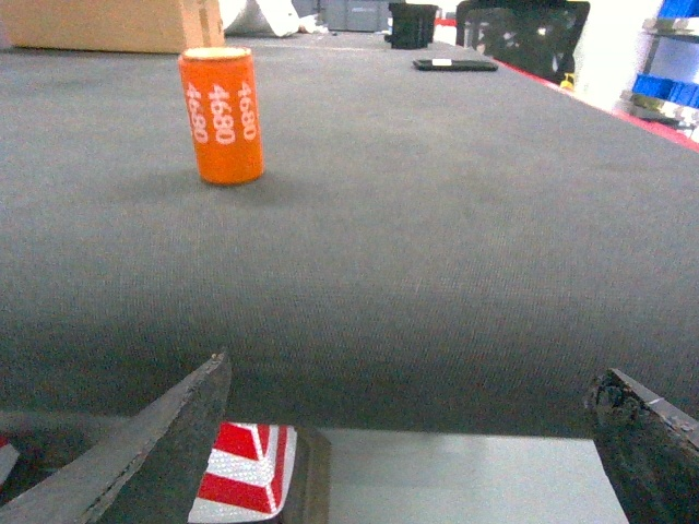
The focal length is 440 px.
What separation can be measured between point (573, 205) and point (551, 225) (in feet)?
0.135

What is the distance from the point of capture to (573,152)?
40.0cm

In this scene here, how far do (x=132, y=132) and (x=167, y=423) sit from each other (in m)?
0.420

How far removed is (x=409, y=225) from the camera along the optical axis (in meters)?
0.255

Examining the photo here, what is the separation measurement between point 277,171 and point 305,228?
9.8 centimetres

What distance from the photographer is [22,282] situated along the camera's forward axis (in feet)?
0.669

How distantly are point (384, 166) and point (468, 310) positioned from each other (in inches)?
6.95

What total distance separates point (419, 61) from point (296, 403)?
88.7 cm

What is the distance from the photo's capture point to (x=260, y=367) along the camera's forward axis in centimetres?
20.3

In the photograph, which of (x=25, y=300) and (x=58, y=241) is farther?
(x=58, y=241)

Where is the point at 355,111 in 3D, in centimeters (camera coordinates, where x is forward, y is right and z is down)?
(52.5, -0.2, -19.2)

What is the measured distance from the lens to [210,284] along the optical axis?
0.206m

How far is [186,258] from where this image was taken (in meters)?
0.222

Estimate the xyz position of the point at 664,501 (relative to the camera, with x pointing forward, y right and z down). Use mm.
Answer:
(76, 53, 40)

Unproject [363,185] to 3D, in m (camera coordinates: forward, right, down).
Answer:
(0.310, 0.004, -0.061)

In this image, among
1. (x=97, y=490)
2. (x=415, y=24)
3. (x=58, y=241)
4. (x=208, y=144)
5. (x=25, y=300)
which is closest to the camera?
(x=97, y=490)

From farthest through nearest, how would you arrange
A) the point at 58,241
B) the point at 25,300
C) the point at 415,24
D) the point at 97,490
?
the point at 415,24
the point at 58,241
the point at 25,300
the point at 97,490

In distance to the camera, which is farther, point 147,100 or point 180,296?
point 147,100

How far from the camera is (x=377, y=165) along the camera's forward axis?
0.348m

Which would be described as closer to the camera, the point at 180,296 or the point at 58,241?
the point at 180,296

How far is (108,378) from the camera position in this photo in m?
0.207

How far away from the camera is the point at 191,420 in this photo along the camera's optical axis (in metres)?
0.083

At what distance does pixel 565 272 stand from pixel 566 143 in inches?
10.35
